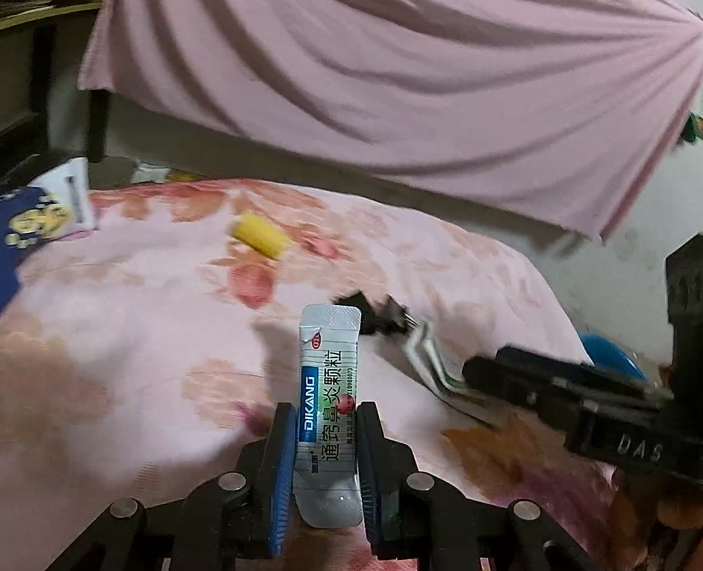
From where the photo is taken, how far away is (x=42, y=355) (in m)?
0.090

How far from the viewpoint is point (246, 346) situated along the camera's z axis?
0.452ft

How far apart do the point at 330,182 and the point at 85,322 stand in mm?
1063

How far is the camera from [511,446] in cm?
15.5

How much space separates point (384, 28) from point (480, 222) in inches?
28.69

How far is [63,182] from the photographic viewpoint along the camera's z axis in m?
0.134

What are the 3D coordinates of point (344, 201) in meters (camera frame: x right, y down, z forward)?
(-0.004, -0.063, 0.262)

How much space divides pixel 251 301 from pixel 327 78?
0.846 m

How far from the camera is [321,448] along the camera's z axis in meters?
0.105

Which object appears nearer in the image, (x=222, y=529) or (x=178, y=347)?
(x=222, y=529)

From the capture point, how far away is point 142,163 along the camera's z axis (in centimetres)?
100.6

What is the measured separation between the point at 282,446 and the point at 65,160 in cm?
133.4

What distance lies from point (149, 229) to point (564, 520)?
0.891 ft

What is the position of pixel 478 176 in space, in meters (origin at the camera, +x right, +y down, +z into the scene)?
(0.384, -0.334, 0.995)

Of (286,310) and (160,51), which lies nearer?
(286,310)

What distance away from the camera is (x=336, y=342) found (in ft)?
0.411

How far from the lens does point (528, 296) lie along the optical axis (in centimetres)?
28.3

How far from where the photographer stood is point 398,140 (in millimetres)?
924

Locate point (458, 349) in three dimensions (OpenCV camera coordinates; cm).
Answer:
(6.7, 3.9, 21.3)

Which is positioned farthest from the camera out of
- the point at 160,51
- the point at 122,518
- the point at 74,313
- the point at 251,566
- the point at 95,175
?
the point at 95,175

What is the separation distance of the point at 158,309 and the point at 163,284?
0.69 inches

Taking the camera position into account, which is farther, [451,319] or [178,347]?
[451,319]

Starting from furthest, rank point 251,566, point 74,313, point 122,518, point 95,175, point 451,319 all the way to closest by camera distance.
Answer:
1. point 95,175
2. point 451,319
3. point 74,313
4. point 251,566
5. point 122,518
